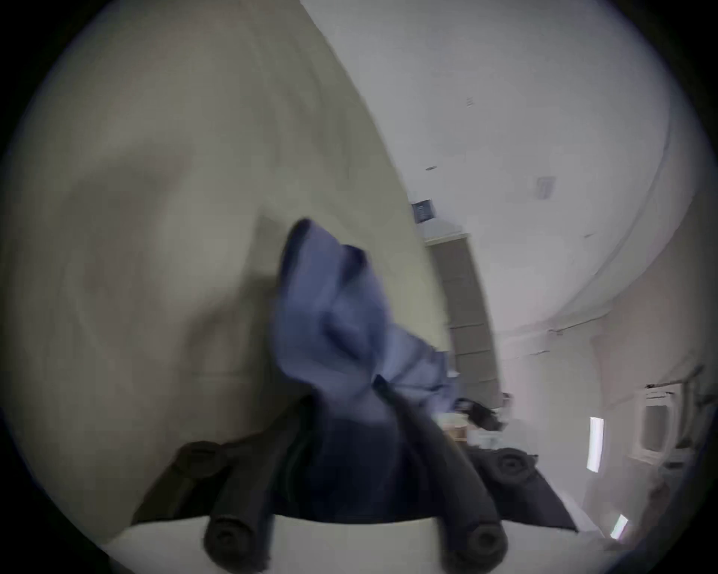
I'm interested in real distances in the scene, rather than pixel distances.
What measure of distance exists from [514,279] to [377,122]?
2.24m

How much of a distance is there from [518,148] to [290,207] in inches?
51.75

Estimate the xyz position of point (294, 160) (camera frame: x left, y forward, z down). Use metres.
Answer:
(0.052, 0.146, -0.103)

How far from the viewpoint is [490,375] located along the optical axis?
923 millimetres

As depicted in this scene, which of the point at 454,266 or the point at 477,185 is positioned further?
the point at 454,266

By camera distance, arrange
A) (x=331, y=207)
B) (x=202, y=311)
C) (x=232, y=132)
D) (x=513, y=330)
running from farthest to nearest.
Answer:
(x=513, y=330)
(x=331, y=207)
(x=232, y=132)
(x=202, y=311)

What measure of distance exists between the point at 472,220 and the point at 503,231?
0.34 meters

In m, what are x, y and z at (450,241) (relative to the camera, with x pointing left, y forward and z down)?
(-0.642, 1.385, -0.325)

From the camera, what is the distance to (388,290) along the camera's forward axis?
30.8 cm

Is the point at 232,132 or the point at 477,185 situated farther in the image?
the point at 477,185

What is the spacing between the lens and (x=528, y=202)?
108.8 centimetres

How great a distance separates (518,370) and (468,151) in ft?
18.39

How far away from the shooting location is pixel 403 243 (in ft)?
1.74

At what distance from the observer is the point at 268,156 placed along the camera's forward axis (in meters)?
0.12

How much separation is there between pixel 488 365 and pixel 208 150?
126.4 centimetres

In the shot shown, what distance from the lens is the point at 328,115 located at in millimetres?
240

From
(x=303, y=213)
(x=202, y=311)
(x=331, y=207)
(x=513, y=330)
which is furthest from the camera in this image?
(x=513, y=330)

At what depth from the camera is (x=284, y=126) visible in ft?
0.45

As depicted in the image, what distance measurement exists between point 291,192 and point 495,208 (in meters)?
1.52

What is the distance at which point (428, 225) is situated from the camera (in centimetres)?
139.3

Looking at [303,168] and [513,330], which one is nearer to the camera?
[303,168]

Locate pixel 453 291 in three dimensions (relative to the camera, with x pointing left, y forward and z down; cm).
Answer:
(-57.8, 121.6, 2.0)

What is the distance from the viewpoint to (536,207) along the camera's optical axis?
1.11 metres
